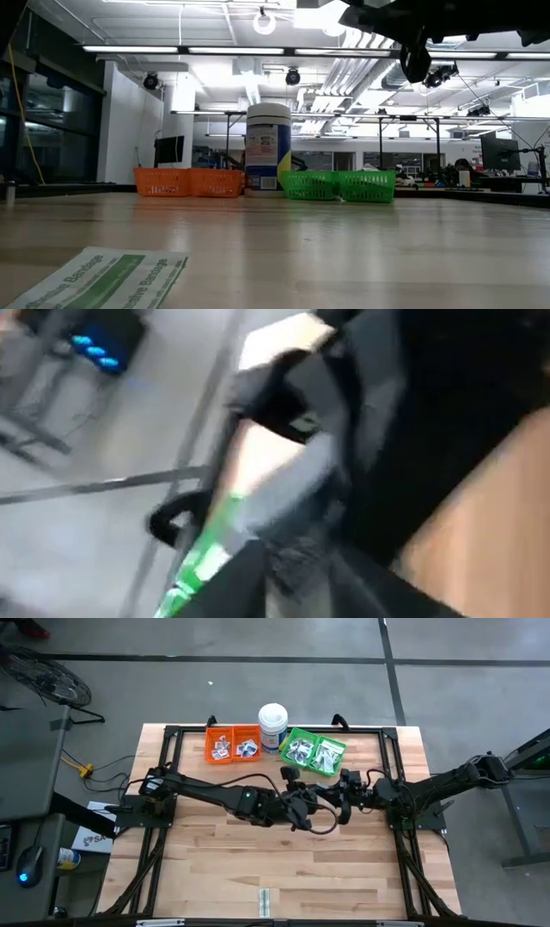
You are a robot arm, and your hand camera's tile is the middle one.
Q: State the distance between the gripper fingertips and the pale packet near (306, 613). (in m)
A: 0.015 m
